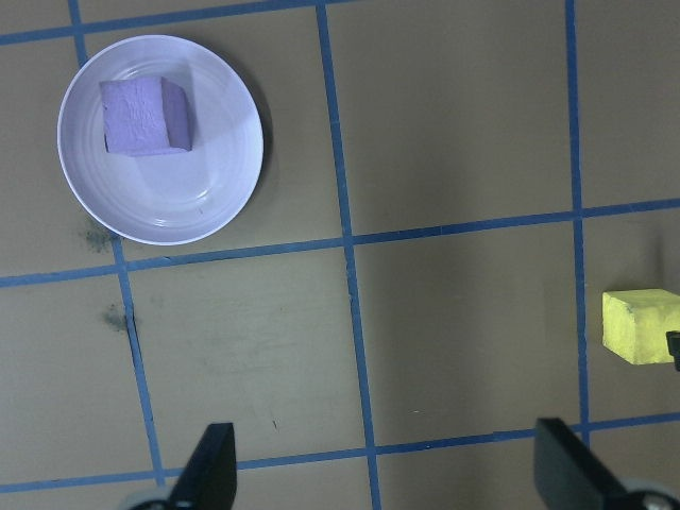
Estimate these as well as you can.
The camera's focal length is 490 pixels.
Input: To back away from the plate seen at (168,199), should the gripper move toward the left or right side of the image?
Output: right
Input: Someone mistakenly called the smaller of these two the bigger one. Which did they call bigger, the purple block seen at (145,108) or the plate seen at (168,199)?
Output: the purple block
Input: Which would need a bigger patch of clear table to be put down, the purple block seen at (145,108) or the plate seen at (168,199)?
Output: the plate
